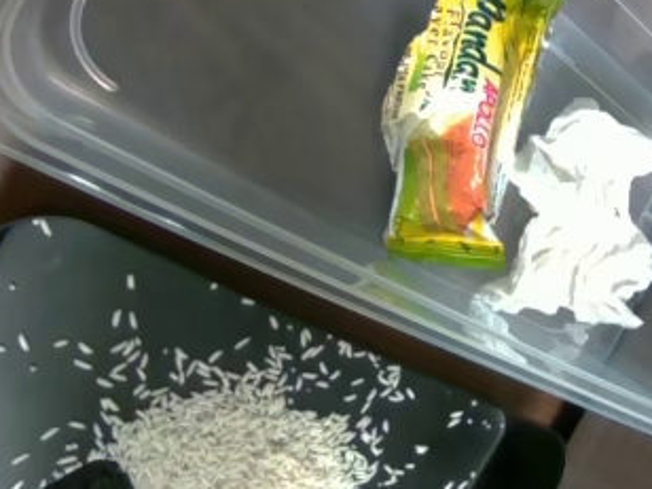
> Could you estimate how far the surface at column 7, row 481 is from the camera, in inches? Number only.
10.7
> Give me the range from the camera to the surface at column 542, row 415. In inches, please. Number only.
14.3
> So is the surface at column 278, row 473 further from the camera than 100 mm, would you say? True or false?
True.
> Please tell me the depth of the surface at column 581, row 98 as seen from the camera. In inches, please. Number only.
12.0
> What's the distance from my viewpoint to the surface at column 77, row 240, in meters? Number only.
0.260
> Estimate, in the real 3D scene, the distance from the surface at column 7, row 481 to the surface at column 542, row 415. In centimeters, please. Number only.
25.1
